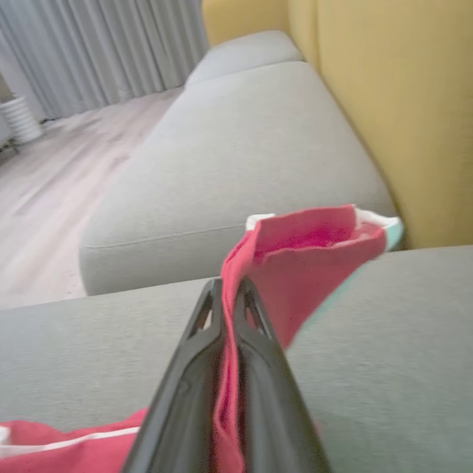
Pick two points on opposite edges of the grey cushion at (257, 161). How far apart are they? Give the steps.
Real size ≈ 54.2 cm
Edges: (93, 217), (352, 130)
Size in the image = √((352 − 93)² + (217 − 130)²) = 273 px
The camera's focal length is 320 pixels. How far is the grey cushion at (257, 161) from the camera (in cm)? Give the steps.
Depth = focal length × real size / size in the image = 320 × 54.2 / 273 = 63.5 cm
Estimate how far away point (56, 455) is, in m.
0.178
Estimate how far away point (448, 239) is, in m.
0.430
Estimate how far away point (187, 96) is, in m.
1.170
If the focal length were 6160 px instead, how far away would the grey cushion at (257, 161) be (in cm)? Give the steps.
Depth = focal length × real size / size in the image = 6160 × 54.2 / 273 = 1223.0 cm
